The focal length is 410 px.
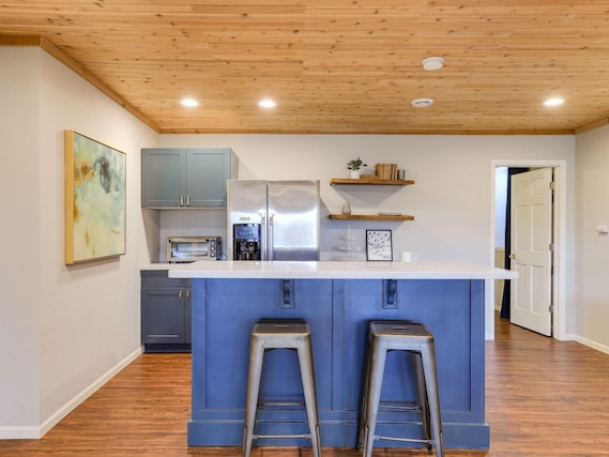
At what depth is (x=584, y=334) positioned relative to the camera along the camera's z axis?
454cm

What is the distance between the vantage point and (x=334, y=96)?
3.48 m

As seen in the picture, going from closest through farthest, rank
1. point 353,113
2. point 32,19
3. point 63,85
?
point 32,19 → point 63,85 → point 353,113

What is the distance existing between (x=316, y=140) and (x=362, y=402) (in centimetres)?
311

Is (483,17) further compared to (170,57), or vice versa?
(170,57)

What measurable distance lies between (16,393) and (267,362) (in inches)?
59.1

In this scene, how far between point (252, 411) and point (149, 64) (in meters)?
2.33

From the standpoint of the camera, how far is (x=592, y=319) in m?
4.44

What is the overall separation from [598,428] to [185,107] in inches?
158

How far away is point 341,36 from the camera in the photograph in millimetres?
2383

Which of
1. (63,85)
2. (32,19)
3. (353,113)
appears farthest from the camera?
(353,113)

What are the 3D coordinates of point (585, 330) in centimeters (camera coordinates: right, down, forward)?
(309, 112, 453)

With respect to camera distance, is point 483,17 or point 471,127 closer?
point 483,17

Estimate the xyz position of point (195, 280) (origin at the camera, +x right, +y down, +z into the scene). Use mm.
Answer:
(-647, 310, 2385)

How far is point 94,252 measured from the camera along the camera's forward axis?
299 cm

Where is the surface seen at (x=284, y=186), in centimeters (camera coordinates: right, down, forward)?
(-20, -41, 403)

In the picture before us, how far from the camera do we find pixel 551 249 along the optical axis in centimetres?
479

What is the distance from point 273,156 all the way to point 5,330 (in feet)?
10.1

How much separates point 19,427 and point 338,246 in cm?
326

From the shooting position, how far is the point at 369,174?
15.5ft

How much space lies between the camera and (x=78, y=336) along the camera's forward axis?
2.85m

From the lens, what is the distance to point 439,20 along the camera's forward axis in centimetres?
220

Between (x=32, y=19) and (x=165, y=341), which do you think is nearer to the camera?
(x=32, y=19)
